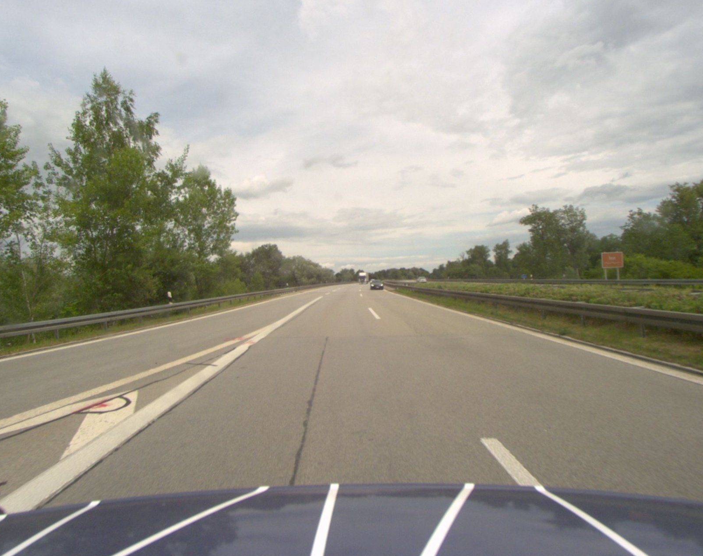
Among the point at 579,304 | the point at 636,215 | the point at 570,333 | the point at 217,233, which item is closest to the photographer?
the point at 570,333

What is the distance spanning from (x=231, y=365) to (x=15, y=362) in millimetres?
5813

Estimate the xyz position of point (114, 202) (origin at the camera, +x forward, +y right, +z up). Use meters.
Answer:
(17.32, -10.57, 3.33)

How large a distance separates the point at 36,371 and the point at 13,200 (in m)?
9.07

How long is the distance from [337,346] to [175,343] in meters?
4.98

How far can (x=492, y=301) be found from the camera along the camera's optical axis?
15597 millimetres

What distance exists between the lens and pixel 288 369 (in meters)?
7.38

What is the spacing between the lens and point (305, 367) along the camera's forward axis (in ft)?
24.6

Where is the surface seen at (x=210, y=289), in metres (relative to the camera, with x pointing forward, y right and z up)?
(30.22, -10.95, -0.88)

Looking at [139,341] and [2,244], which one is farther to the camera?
[2,244]

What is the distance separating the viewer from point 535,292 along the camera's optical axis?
45.6 feet

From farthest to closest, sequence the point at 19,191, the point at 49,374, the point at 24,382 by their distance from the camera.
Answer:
the point at 19,191, the point at 49,374, the point at 24,382

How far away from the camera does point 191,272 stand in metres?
22.9

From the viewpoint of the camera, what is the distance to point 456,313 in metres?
17.2

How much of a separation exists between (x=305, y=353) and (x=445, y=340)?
12.0 ft

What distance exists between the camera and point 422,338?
10.4 metres

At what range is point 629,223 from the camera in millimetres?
76830

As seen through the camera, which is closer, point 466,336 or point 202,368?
point 202,368

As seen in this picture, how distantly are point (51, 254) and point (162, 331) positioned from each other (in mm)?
4608

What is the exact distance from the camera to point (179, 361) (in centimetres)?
838

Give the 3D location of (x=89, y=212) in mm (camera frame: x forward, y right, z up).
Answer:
(17019, -11541, 2840)

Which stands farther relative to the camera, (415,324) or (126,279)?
(126,279)

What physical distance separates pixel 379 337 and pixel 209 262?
20346mm
